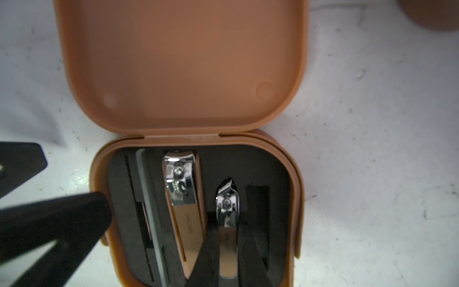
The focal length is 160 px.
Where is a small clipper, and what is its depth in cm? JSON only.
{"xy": [227, 199], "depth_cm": 8.4}
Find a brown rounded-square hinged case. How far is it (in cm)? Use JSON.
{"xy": [184, 73], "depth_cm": 7.6}
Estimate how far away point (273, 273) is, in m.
0.094
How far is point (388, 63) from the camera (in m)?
0.074
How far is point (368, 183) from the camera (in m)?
0.090
